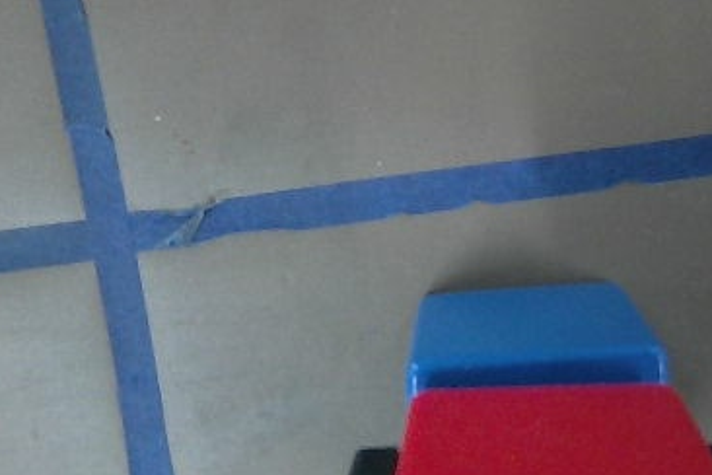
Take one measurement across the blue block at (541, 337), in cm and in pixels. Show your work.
Physical size: about 4.8 cm
Endpoints: (411, 347), (649, 329)
Size in pixels = sqrt((649 - 411)^2 + (347 - 329)^2) = 239 px
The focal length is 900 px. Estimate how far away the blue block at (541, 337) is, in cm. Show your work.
Distance = focal length * physical size / size in pixels = 900 * 4.8 / 239 = 18.1 cm
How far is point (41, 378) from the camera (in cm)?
21.8
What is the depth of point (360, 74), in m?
0.211
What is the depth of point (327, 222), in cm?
21.5
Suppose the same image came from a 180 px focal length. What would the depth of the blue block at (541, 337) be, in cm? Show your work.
Distance = focal length * physical size / size in pixels = 180 * 4.8 / 239 = 3.6 cm
